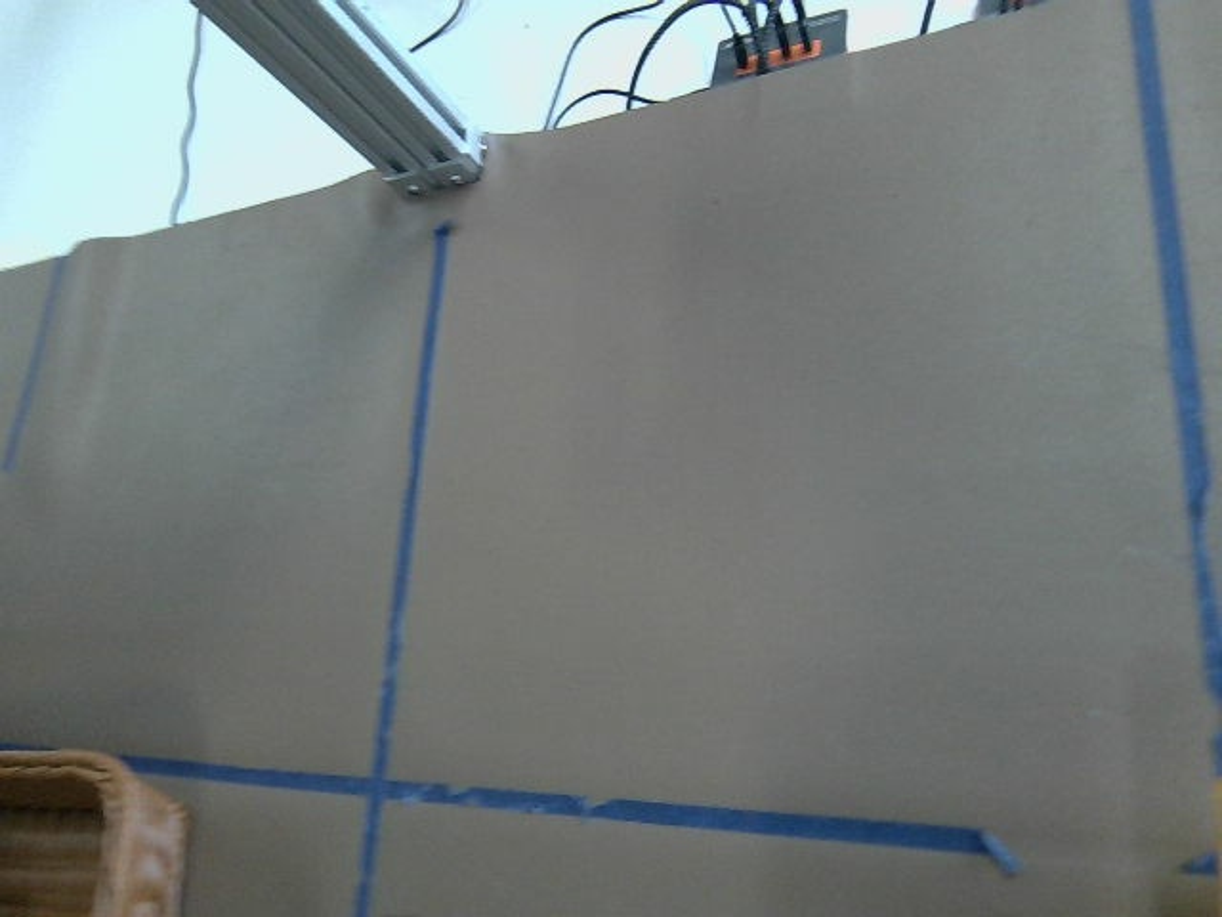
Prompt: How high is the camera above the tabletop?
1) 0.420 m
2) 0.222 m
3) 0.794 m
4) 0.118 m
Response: 1

